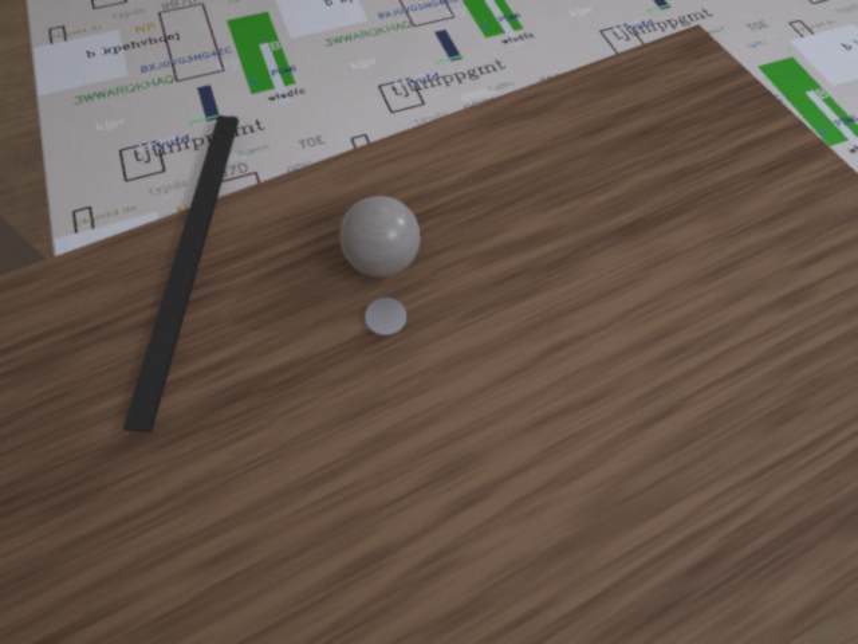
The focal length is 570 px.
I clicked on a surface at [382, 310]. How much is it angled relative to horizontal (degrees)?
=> 0°
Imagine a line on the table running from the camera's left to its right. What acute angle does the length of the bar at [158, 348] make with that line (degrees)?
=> 87°
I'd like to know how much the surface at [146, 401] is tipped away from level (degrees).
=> 0°
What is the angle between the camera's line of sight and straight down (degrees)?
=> 27°
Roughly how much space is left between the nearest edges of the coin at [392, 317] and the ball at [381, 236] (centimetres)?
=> 1.2 cm
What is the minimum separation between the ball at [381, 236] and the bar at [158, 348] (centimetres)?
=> 8.2 cm
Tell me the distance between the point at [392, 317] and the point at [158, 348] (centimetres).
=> 12.1 cm
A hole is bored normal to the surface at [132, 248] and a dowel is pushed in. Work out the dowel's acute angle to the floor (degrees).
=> 90°
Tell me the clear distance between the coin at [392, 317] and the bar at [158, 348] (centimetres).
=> 9.6 cm
